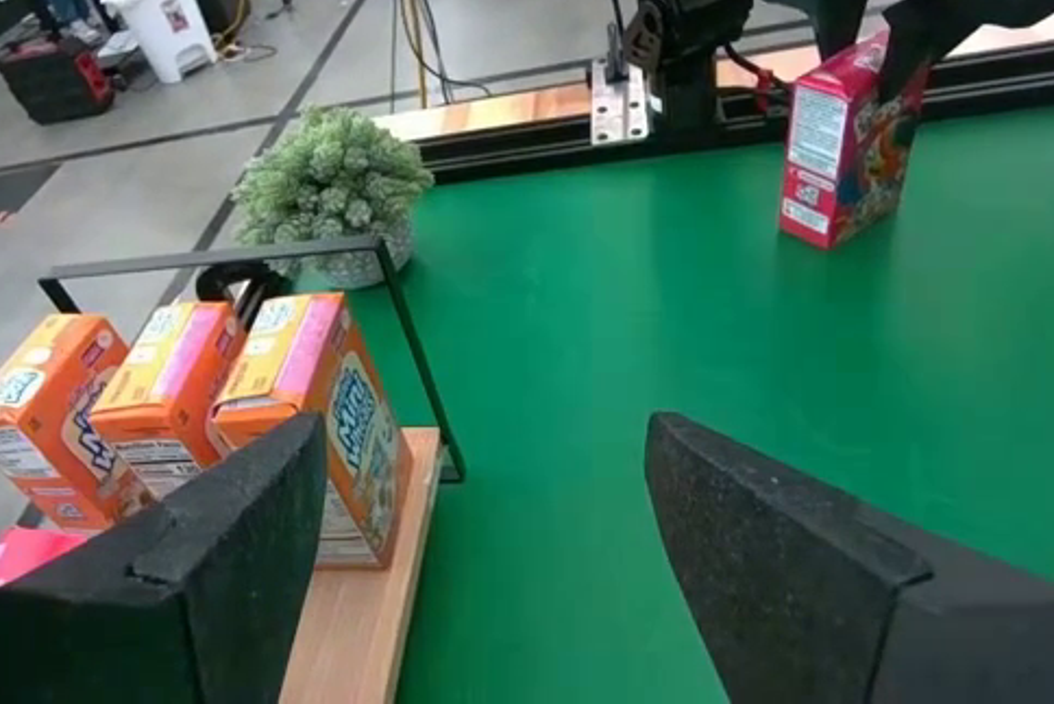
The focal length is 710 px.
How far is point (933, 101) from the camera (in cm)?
56.0
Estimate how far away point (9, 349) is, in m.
2.27
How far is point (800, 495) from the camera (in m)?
0.08
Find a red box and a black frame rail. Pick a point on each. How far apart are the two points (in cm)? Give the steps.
Red box: at (850, 129), depth ≈ 42.4 cm
Black frame rail: at (347, 245), depth ≈ 31.9 cm
Gap in the image plane ≈ 30.4 cm
Depth gap = 42.4 - 31.9 = 10.5 cm
Total distance = √(gap in the image plane² + depth gap²) = √(30.4² + 10.5²) = 32.2 cm
